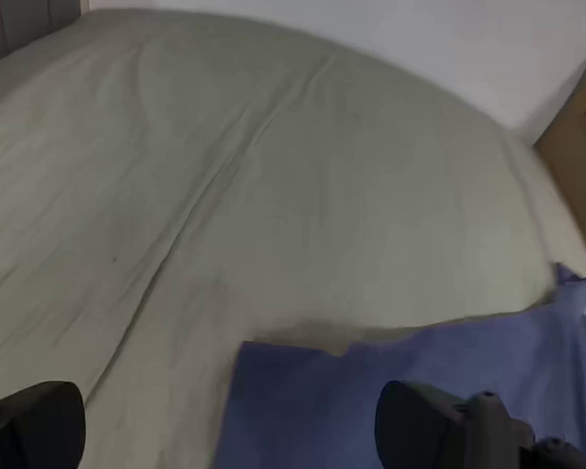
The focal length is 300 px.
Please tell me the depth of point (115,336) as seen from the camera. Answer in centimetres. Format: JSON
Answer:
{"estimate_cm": 15.6}
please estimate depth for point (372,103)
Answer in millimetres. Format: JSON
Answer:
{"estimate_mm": 471}
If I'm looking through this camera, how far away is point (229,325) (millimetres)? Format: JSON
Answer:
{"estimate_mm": 185}
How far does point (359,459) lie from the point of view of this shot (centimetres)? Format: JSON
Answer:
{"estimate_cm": 15.3}
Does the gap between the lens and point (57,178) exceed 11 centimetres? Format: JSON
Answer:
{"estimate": true}
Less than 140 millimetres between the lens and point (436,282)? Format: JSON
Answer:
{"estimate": false}
